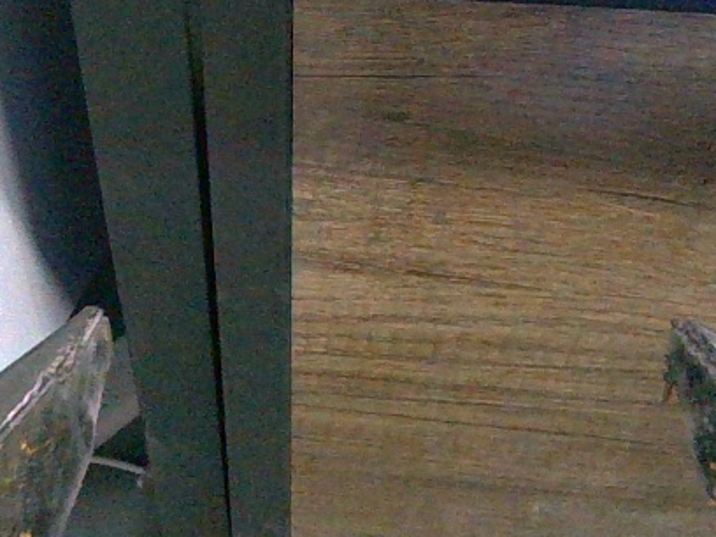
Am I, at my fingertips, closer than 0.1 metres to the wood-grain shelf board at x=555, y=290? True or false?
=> False
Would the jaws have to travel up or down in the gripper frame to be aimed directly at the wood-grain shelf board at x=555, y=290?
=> Down
